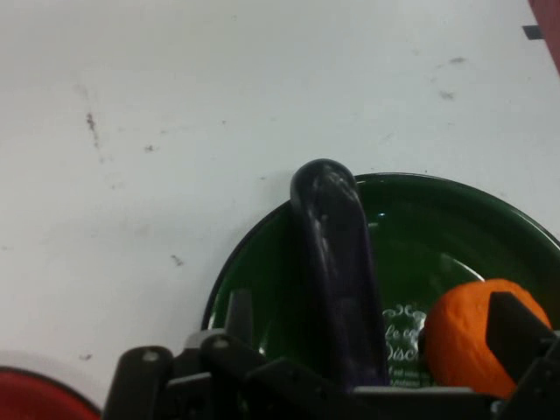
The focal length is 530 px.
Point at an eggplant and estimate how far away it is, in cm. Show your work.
Position in the image: (337, 254)
Endpoints: (318, 281), (371, 266)
Apparent size = √((371 - 318)² + (281 - 266)²) = 55 px
Actual size ≈ 3.1 cm
Distance from the camera = focal length · actual size / apparent size = 530 · 3.1 / 55 = 29.9 cm
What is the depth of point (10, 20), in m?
0.503
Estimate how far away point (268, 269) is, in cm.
33.1
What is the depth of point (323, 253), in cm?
29.3
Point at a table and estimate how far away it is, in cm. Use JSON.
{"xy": [175, 87], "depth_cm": 44.3}
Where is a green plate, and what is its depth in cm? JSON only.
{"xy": [262, 248], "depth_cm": 33.1}
